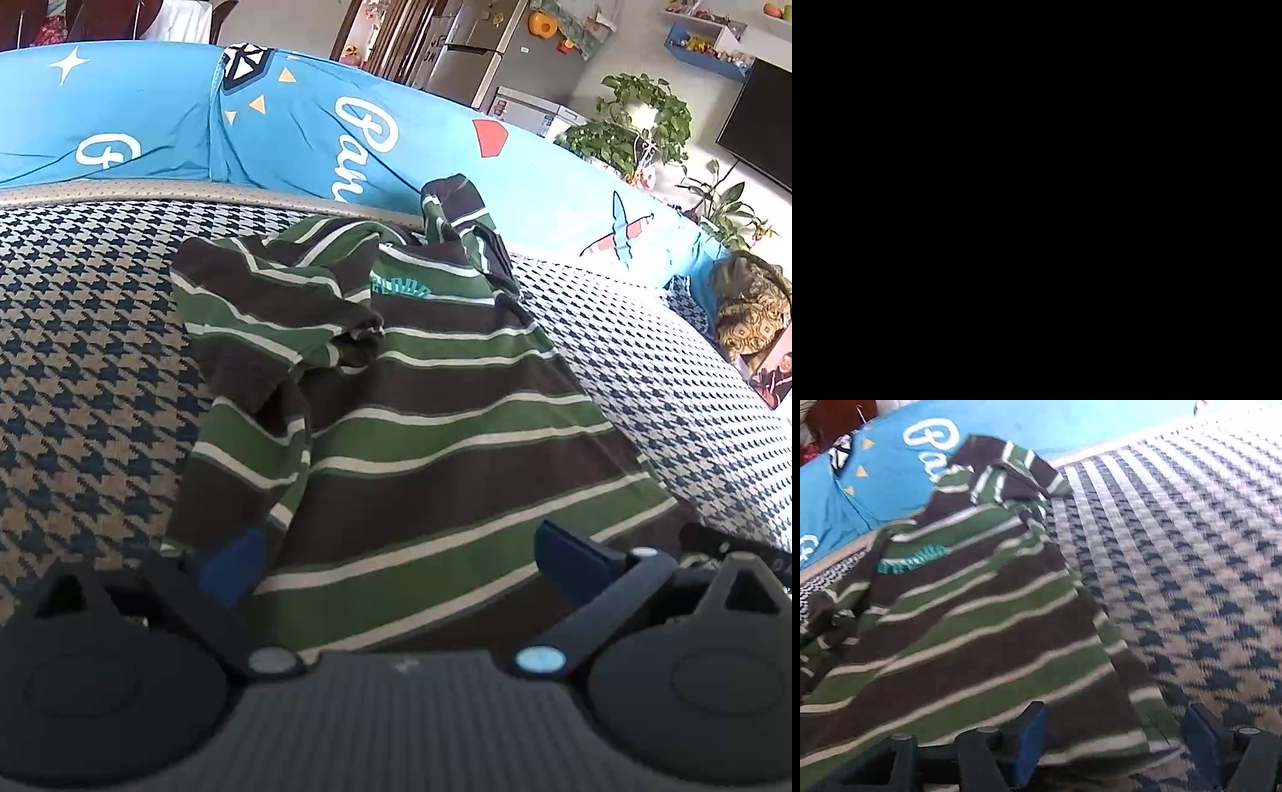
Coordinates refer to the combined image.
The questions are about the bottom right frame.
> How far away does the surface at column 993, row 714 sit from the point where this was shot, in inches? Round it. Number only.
8
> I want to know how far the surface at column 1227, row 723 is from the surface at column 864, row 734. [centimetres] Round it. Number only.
22
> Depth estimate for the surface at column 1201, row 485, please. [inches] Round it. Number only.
14
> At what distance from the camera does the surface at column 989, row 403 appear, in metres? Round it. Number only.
0.55
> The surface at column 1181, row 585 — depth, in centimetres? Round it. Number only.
25
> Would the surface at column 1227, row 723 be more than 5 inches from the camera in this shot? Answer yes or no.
yes
